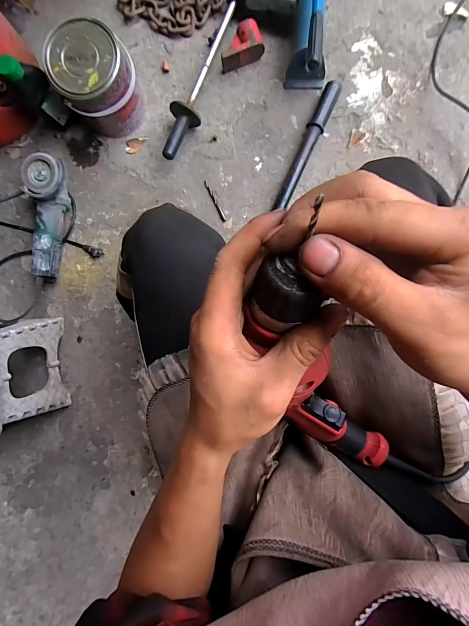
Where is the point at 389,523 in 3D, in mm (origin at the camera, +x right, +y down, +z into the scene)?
(139, 190, 287)

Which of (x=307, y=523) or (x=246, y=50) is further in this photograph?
(x=246, y=50)

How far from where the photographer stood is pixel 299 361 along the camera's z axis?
175mm

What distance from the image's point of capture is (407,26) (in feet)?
2.425

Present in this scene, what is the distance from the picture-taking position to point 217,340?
0.171m

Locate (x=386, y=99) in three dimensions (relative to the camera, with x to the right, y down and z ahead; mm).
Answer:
(357, -501, 750)

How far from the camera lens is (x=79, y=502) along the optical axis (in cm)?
87.9

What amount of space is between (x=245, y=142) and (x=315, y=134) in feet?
0.547

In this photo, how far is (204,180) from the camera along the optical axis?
792 millimetres

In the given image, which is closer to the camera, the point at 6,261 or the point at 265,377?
the point at 265,377

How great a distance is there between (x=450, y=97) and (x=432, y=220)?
2.776 feet

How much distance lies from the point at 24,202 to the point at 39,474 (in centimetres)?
75.3

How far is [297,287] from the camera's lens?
0.152m

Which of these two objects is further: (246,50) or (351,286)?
(246,50)

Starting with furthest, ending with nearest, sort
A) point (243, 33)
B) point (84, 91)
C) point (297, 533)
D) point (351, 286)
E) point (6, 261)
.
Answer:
point (6, 261), point (243, 33), point (84, 91), point (297, 533), point (351, 286)

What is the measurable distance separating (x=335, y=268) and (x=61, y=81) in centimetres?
77.6

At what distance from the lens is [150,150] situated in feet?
2.626

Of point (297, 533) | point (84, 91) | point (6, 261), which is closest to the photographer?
point (297, 533)

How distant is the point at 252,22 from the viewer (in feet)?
2.355

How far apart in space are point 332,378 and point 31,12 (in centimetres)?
110.1

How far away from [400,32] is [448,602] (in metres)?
1.026

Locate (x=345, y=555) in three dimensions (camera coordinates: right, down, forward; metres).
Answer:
(0.099, 0.215, 0.283)

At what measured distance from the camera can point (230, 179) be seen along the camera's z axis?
79.1cm
